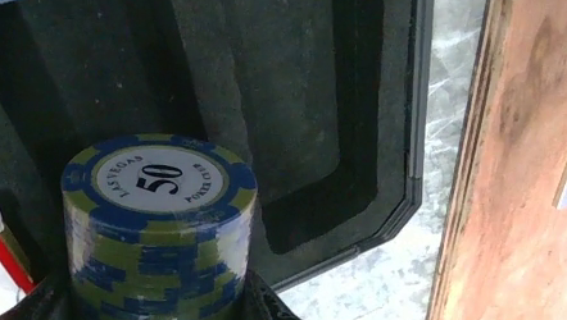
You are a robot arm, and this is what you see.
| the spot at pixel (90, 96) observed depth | 140 millimeters. |
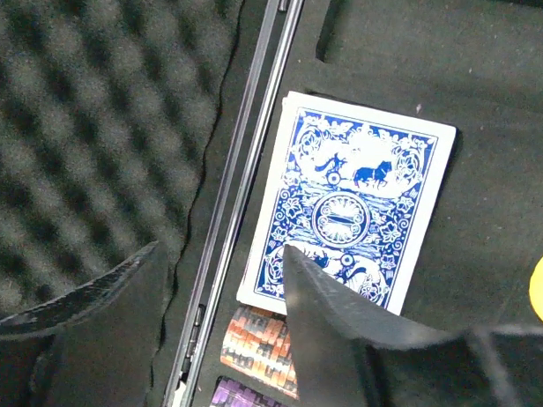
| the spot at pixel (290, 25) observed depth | 162 millimeters. |
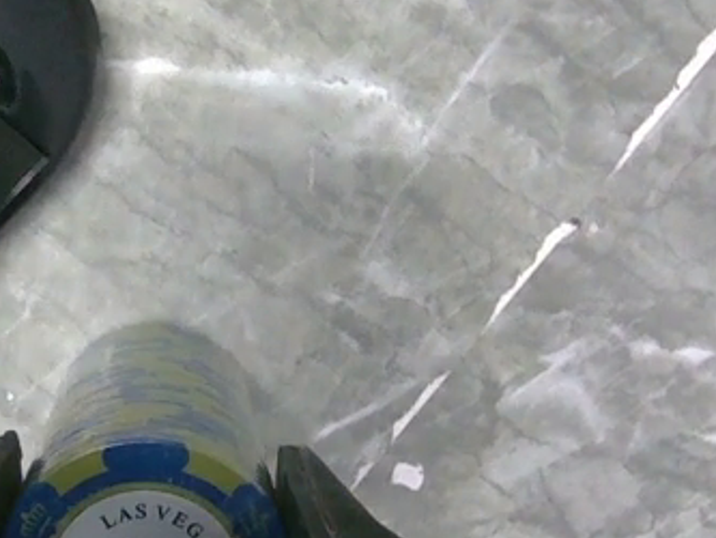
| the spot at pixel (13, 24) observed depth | 141 millimeters. |
